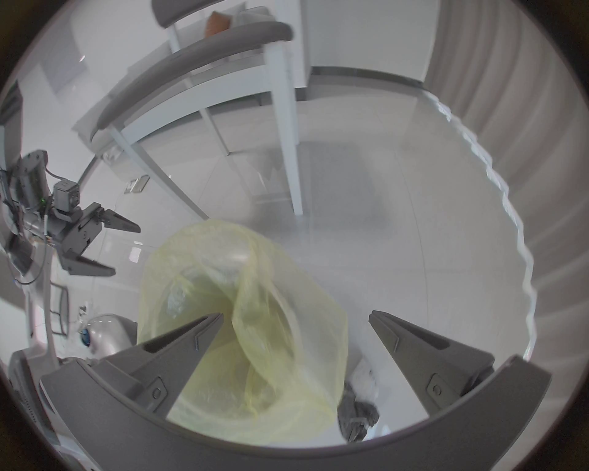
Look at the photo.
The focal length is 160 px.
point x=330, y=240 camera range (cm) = 45.2
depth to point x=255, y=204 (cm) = 54.0
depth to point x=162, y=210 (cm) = 59.9
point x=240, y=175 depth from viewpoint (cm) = 61.4
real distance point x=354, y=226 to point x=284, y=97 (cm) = 37.8
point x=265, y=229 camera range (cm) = 49.4
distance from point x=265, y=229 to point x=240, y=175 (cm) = 28.9
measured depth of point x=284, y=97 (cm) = 18.7
